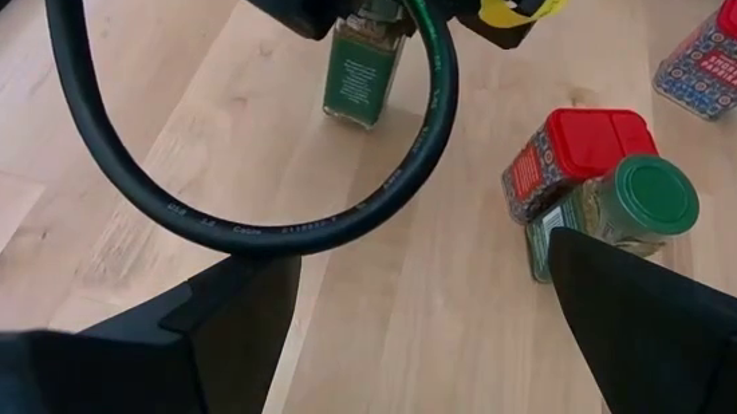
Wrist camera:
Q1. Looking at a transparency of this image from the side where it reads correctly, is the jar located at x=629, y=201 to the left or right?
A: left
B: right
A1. B: right

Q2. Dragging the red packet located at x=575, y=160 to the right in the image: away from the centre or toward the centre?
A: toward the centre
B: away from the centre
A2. B: away from the centre

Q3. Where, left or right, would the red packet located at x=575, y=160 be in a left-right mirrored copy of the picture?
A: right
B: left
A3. B: left

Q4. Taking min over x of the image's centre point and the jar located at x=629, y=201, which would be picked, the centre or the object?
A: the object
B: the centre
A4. B: the centre

